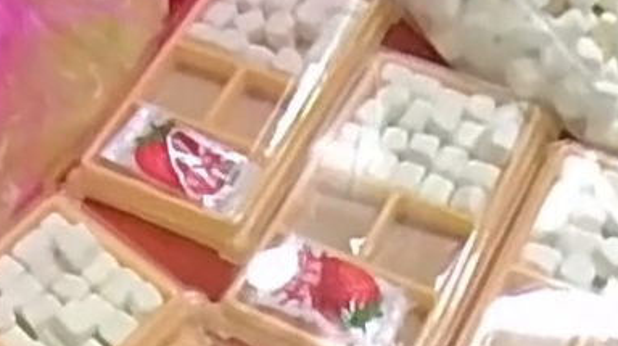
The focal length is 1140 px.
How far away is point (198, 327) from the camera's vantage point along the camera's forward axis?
39.2 cm

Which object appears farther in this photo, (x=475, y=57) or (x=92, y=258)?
(x=475, y=57)

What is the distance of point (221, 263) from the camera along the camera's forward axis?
1.382 feet

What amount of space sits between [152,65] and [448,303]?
0.514 ft

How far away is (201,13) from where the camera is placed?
477 millimetres

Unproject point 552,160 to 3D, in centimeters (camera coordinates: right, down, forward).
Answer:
(9.0, -0.5, 42.5)

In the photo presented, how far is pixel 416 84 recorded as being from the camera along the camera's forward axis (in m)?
0.449

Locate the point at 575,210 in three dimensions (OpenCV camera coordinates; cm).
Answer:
(9.6, 1.3, 41.2)

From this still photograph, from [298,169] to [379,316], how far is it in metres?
0.072

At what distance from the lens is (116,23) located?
0.466 m

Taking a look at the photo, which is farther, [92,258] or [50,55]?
[50,55]

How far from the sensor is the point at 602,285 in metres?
0.394

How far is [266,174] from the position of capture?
1.414ft

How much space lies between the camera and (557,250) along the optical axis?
404 millimetres

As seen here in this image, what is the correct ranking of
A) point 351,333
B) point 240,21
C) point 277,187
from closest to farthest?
point 351,333, point 277,187, point 240,21

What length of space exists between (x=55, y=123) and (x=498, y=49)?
0.573 feet

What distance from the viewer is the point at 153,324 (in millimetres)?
392

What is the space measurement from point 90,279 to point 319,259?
0.082 meters

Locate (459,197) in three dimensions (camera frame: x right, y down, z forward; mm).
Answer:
(55, 9, 420)

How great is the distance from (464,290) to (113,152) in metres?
0.144

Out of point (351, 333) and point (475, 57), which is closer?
point (351, 333)

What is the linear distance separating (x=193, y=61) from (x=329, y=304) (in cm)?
12.9

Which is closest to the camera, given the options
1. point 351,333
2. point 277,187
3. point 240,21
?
point 351,333
